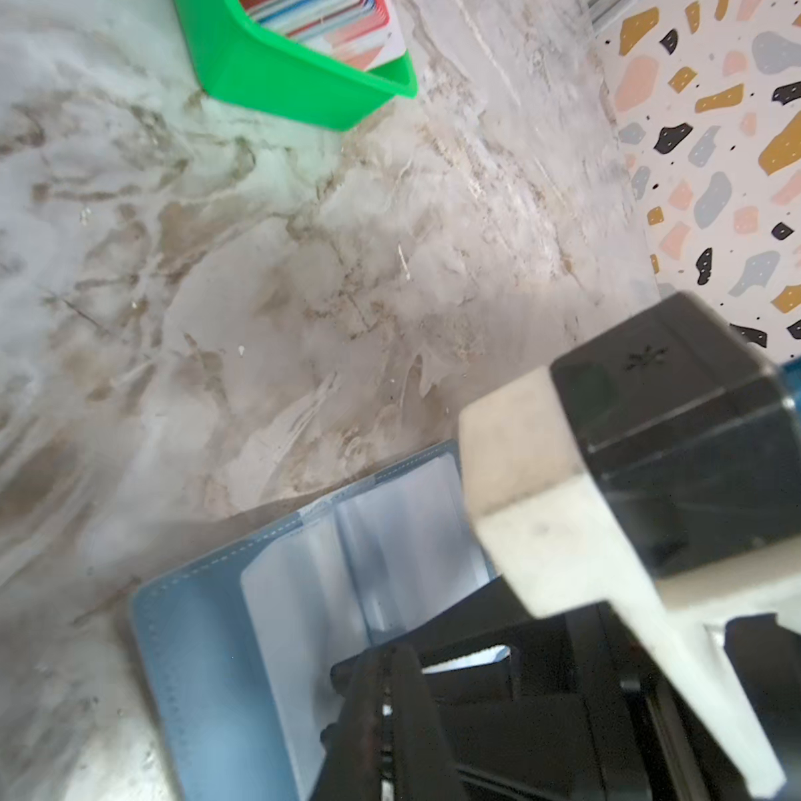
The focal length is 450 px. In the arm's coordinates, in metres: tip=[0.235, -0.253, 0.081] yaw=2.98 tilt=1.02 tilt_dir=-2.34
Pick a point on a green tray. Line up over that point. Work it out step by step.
Green tray: pixel (254, 68)
Going straight down, the gripper lands at: (237, 636)
Gap right in the picture ≈ -0.025 m (as if seen from straight overhead; perspective puts the point's pixel right of the landing spot)
Gap up in the picture ≈ 0.181 m
Picture right, in the arm's axes = (cos(yaw), sin(yaw)) = (cos(2.98), sin(2.98)) = (-0.987, 0.161)
Picture up, in the arm's axes = (-sin(yaw), cos(yaw)) = (-0.161, -0.987)
Move = gap right × picture right + gap up × picture up = -0.025 × (-0.987, 0.161) + 0.181 × (-0.161, -0.987) = (-0.004, -0.183) m
Target = tip + move = (0.235, -0.253) + (-0.004, -0.183) = (0.231, -0.436) m
Length of the move = √((-0.004)² + (-0.183)²) = 0.183 m
Lined up before moving (within 0.02 m)? 0.183 ≥ 0.02, so no
